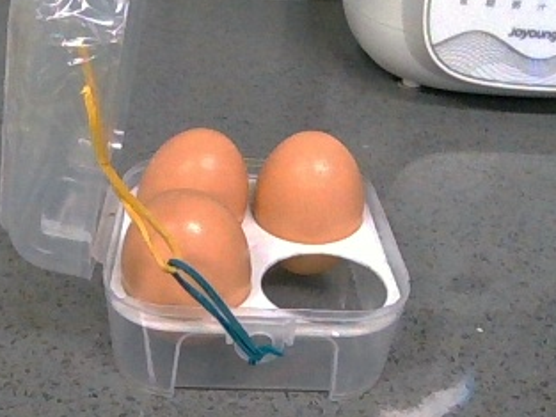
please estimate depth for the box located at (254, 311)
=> 22.0 cm
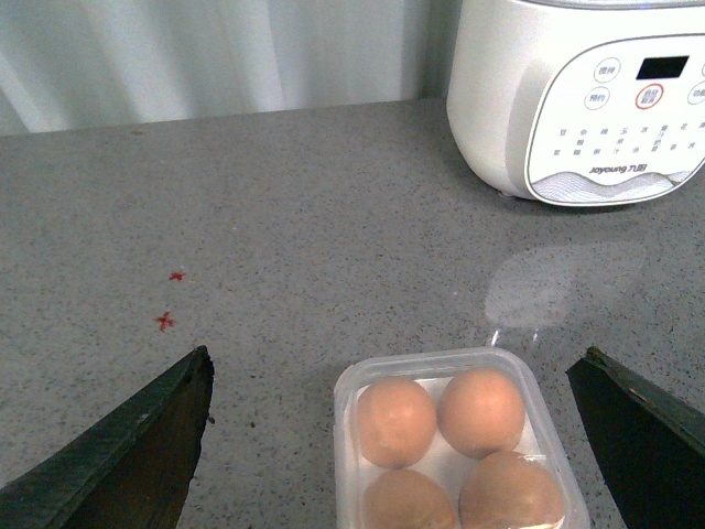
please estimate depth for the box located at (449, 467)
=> 20.9 cm
